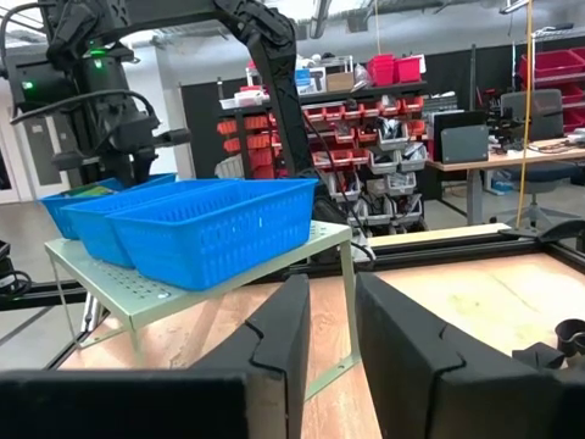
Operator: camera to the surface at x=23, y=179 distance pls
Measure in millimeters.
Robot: Around 4716 millimeters
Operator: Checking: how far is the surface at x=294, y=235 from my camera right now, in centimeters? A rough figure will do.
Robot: Around 34 centimeters
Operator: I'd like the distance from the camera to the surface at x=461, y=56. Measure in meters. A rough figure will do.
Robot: Around 4.41 meters
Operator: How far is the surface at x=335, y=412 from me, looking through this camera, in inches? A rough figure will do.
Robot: Around 14 inches
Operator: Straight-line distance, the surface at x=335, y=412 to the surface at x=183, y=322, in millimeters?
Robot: Around 294 millimeters
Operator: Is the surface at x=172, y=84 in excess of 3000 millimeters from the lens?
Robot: Yes
